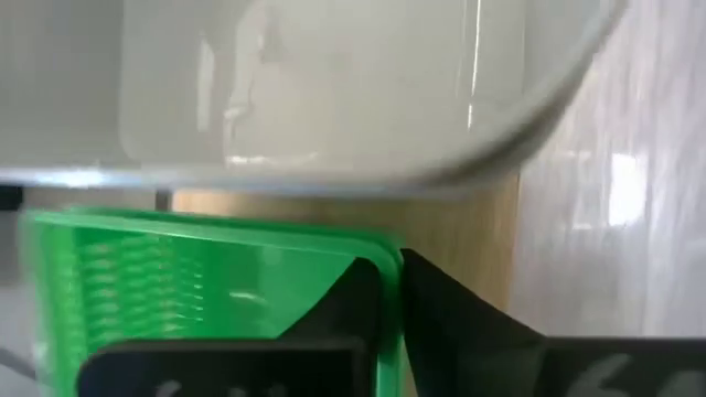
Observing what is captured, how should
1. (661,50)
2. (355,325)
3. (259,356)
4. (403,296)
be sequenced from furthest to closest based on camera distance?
1. (661,50)
2. (403,296)
3. (355,325)
4. (259,356)

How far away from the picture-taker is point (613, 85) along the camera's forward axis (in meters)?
0.17

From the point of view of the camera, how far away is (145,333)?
0.18 meters

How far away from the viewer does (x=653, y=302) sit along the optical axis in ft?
0.53

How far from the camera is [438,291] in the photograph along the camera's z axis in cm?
7.6

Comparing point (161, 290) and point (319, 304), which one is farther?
point (161, 290)

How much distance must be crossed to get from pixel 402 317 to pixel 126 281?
0.15 metres

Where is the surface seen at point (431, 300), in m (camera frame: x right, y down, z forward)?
(0.015, 0.020, 0.072)

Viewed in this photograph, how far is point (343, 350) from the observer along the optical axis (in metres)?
0.04

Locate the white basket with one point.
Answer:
[330,89]

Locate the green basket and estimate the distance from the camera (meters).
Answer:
[210,288], 0.202 meters

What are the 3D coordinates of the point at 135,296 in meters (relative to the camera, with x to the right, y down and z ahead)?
(-0.111, 0.047, 0.179)

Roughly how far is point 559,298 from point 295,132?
16.5 cm

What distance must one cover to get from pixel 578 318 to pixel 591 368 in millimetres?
166

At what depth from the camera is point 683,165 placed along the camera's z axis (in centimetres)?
15.5

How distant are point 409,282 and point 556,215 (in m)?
0.13

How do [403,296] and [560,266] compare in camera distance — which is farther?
[560,266]

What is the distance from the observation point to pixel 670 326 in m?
0.16

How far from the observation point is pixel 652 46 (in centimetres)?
16.0
